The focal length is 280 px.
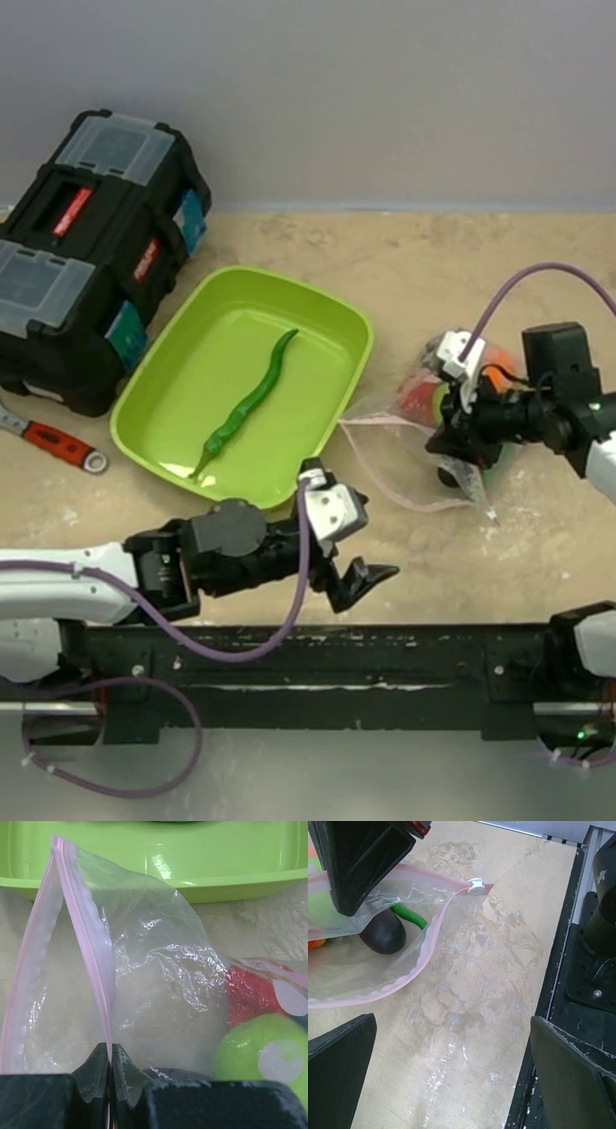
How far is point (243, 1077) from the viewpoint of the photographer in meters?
0.18

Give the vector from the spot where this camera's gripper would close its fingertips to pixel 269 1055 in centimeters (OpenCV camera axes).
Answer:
(9.0, 1.0, 2.9)

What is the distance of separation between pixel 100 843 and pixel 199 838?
0.11 metres

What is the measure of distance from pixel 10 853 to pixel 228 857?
250mm

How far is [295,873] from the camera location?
23.5cm

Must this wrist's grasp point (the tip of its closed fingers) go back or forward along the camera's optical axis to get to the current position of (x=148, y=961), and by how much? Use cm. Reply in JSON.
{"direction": "forward", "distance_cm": 7.2}

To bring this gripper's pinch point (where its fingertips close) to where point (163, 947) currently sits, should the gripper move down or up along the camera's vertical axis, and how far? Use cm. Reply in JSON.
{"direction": "up", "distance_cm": 5.9}

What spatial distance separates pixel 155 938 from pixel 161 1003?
0.06 meters

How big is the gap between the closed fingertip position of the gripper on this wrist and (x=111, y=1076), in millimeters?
48

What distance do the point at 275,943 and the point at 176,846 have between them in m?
0.15

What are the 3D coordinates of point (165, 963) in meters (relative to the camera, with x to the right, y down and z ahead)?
(0.008, -0.009, 0.220)

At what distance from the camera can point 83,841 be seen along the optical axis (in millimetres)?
323

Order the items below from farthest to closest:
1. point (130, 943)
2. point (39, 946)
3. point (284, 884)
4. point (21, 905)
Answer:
point (21, 905)
point (284, 884)
point (130, 943)
point (39, 946)

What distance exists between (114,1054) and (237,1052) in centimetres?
9.9

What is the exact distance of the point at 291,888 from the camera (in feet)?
1.05

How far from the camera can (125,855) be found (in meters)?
0.32

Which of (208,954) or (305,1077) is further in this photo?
(208,954)

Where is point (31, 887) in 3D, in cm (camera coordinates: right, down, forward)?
(-10.3, -7.5, 22.4)

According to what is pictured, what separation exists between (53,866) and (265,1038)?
162mm

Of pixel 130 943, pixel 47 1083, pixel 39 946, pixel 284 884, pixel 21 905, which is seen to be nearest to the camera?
pixel 47 1083

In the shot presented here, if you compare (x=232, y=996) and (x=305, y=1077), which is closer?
(x=305, y=1077)

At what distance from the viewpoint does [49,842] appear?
321 millimetres

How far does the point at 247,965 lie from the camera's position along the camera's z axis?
22.8cm

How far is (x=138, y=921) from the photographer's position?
0.20 meters

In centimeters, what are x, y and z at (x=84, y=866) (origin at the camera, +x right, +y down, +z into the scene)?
(-3.8, -5.9, 14.9)

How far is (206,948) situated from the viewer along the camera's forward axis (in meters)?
0.22

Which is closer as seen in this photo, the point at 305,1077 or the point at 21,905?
the point at 305,1077
